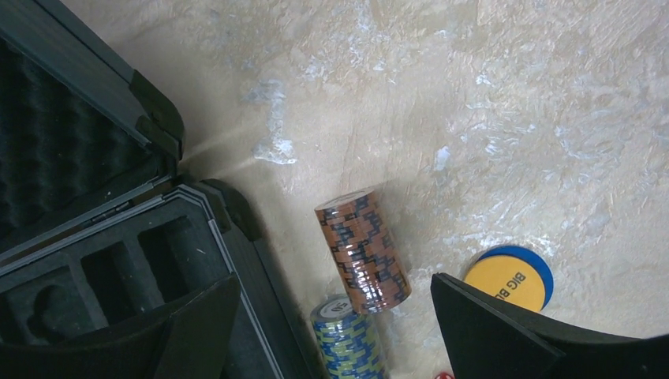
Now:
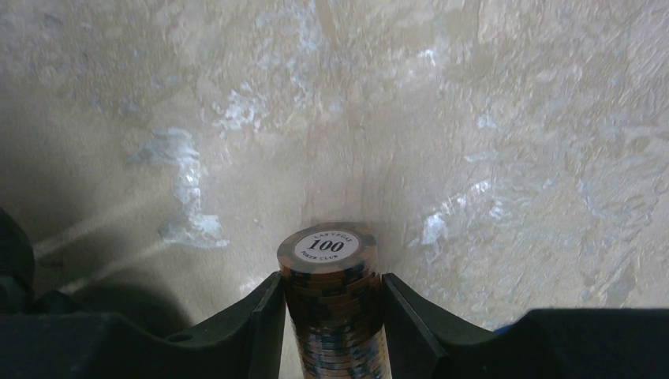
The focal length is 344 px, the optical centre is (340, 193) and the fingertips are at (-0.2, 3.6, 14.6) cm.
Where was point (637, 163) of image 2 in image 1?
[603, 114]
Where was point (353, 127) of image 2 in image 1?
[388, 81]
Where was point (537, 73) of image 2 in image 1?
[520, 46]
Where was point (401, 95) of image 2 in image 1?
[422, 60]
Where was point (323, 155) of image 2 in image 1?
[366, 100]
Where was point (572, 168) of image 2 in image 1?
[550, 117]
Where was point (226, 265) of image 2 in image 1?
[293, 177]
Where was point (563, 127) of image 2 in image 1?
[542, 85]
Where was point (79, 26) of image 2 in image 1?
[228, 16]
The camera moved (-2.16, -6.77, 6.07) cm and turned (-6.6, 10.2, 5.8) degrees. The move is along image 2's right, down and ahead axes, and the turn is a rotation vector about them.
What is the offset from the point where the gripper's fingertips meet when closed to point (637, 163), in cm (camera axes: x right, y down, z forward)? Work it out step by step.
Match in image 1: (603, 114)
Lens distortion: small
Corrected for the turn = (603, 114) rotated by (6.6, -10.2, -5.8) degrees = (514, 60)
Shift in x = 514 - 637 = -123 px
Pixels from centre = 514 - 340 = 174 px
Depth = (focal length × move right - pixels from centre × move ahead) / shift = (344 × (-2.16) - 174 × 6.07) / (-123) = (-743.04 - 1056.18) / (-123) = -1799.22 / (-123) = 14.6 cm
Right of the camera ≈ 12.8 cm
Down from the camera ≈ -1.3 cm
From the fingertips = (right, down, depth) - fingertips = (12.8, -1.3, 14.6) - (-0.2, 3.6, 14.6) = (13.0, -4.9, 0.0) cm
Between the fingers? no
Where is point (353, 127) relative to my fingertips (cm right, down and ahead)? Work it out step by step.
Match in image 1: (388, 81)
Lens distortion: small
Corrected for the turn = (388, 81) rotated by (6.6, -10.2, -5.8) degrees = (313, 35)
Shift in y = 35 - 127 = -92 px
Pixels from centre = 35 - 193 = -158 px
Depth = (focal length × move down - pixels from centre × move ahead) / shift = (344 × (-6.77) - (-158) × 6.07) / (-92) = (-2328.88 - (-959.06)) / (-92) = -1369.82 / (-92) = 14.9 cm
Right of the camera = (x - centre x) × depth / focal length = (353 - 340) × 14.9 / 344 = 0.6 cm
Down from the camera = (y - centre y) × depth / focal length = (127 - 193) × 14.9 / 344 = -2.9 cm
From the fingertips = (right, down, depth) - fingertips = (0.6, -2.9, 14.9) - (-0.2, 3.6, 14.6) = (0.8, -6.5, 0.3) cm
Between the fingers? no
